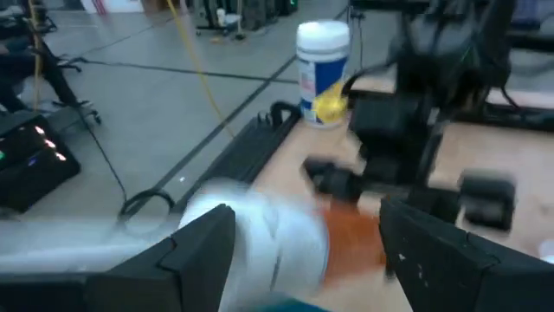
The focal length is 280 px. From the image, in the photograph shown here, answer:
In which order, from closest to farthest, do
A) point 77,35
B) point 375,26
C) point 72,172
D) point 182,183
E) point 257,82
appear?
point 182,183 < point 72,172 < point 257,82 < point 375,26 < point 77,35

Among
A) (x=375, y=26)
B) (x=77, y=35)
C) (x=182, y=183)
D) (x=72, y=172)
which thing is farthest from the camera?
(x=77, y=35)

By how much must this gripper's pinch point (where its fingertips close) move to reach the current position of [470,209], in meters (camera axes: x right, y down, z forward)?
(0.142, 0.021, 0.111)

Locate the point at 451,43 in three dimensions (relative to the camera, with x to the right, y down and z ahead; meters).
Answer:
(0.145, -0.097, 0.234)

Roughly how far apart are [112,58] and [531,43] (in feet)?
15.23

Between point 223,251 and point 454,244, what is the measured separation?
0.209ft

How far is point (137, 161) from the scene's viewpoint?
83.06 inches

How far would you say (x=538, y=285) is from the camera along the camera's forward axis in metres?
0.05

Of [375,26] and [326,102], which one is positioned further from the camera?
[375,26]

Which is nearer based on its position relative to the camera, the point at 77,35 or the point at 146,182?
the point at 146,182

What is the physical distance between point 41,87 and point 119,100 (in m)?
0.72

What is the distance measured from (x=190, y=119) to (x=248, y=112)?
1.710 ft

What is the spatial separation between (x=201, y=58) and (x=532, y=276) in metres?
3.96

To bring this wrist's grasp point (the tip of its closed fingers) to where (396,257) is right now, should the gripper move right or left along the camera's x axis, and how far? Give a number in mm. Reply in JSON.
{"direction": "right", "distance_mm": 28}

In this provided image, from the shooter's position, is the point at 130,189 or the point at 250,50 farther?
the point at 250,50

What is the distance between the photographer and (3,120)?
1874 mm

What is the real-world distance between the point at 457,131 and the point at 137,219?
5.525 feet

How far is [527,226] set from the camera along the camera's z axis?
40.7 cm

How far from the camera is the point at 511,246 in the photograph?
0.39 m

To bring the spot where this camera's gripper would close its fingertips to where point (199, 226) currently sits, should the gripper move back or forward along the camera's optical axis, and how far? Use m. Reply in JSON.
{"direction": "back", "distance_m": 0.029}

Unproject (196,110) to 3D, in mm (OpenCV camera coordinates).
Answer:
(-772, -449, 2598)

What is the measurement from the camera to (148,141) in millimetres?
2299

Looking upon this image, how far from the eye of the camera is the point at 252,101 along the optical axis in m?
2.59

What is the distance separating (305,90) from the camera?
2.012 feet

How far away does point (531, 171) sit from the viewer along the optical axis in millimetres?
484

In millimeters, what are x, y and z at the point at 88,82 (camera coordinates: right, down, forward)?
(-2361, -942, 3438)

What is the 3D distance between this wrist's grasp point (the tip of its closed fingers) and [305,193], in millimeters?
403
